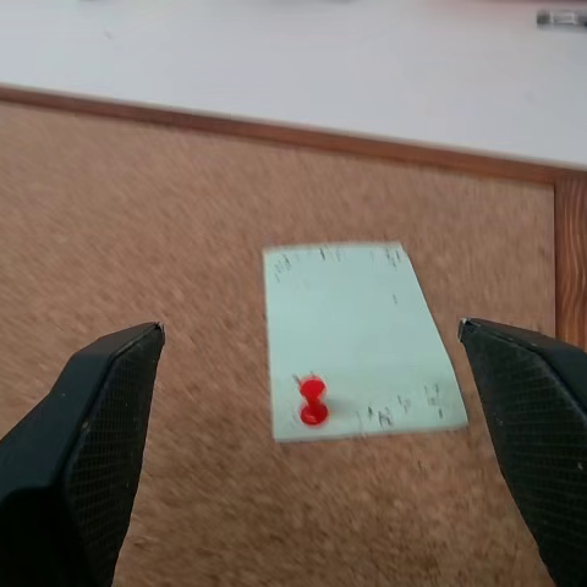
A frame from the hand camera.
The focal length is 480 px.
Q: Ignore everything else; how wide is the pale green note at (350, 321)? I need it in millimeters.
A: It measures about 51 millimeters.
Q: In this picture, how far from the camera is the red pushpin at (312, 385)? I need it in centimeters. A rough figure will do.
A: 12 centimeters.
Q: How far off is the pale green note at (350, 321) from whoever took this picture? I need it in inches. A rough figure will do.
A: Somewhere near 6 inches.
